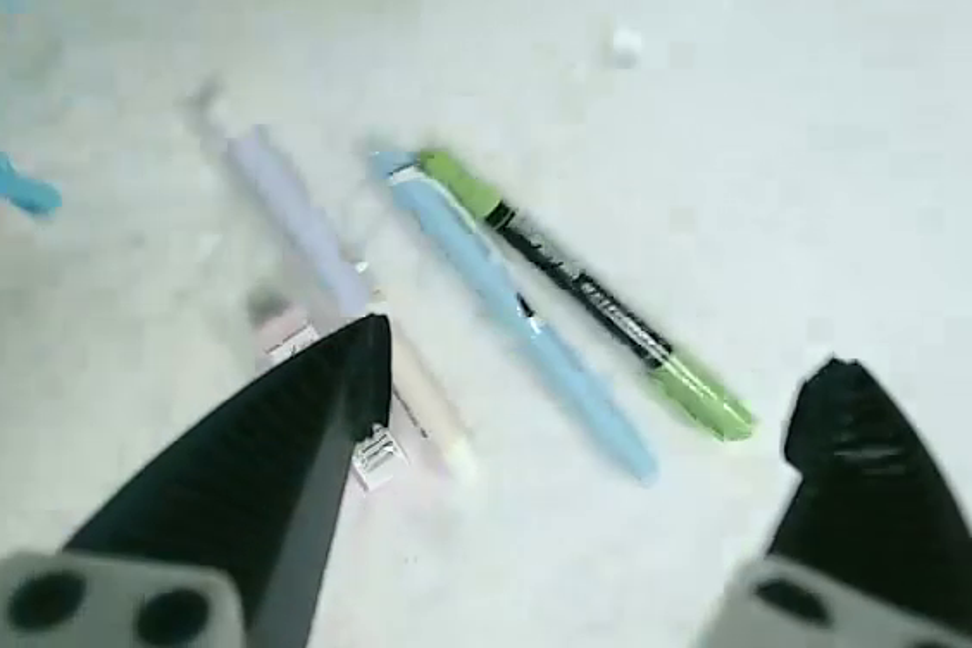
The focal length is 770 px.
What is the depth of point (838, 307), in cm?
26.4
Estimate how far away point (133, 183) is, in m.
0.223
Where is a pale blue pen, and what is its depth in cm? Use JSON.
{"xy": [583, 393], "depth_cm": 24.7}
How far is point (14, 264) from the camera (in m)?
0.217
